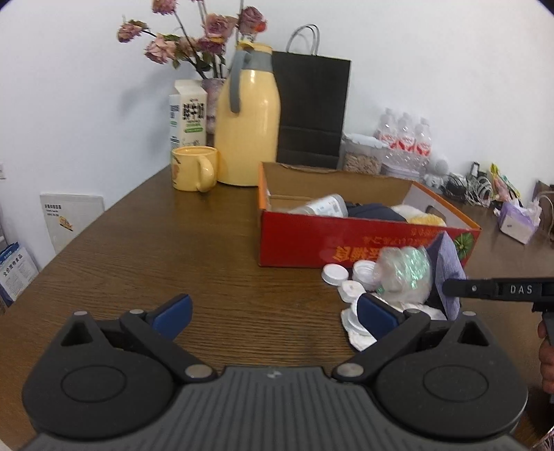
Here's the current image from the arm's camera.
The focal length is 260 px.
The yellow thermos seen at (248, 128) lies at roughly 19 inches from the camera.
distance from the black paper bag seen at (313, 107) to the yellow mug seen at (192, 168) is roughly 14 inches
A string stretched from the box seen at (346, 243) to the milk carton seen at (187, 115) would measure 19 inches.
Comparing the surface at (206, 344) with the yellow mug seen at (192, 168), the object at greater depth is the yellow mug seen at (192, 168).
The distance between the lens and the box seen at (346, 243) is 11 inches.
